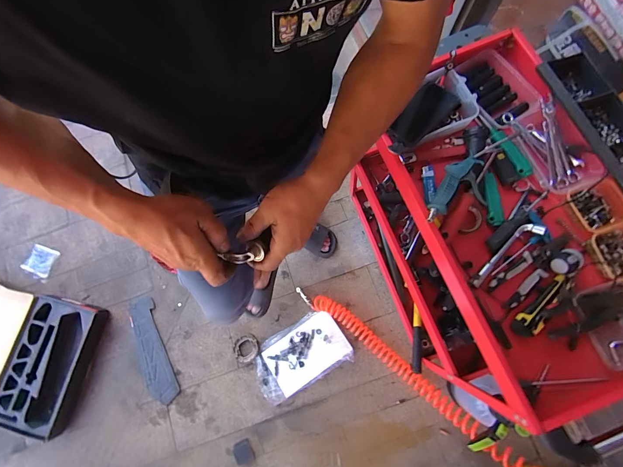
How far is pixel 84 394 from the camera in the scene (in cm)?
113.2

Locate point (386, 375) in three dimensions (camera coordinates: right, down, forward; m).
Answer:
(0.266, 0.504, 1.146)

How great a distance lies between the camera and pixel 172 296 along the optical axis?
1.23 m

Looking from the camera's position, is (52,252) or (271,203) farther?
(52,252)

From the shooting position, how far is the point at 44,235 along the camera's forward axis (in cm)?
128.6

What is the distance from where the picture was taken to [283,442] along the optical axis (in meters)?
1.12

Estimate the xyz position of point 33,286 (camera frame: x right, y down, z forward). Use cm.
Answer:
(-108.9, 20.4, 122.9)

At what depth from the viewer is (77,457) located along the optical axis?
1110 millimetres

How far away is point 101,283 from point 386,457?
1238 mm

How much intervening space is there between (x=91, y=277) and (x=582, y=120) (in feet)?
5.22

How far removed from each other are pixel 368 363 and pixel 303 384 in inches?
9.71

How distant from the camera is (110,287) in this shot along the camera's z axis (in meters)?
1.25

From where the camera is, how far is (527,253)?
572 mm

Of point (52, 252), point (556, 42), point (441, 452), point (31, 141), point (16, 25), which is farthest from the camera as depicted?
point (52, 252)

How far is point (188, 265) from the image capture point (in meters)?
0.34

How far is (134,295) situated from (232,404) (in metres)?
0.56

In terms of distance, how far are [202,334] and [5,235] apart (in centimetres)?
94.8

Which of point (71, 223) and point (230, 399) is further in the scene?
point (71, 223)

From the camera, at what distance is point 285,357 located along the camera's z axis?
1162 mm

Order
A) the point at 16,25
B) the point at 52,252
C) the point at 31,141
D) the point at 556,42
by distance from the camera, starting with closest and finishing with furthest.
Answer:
the point at 16,25 → the point at 31,141 → the point at 556,42 → the point at 52,252

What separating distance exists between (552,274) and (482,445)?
0.61 meters

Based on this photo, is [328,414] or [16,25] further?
[328,414]

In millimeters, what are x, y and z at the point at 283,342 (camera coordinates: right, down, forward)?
(-105, 399, 1176)
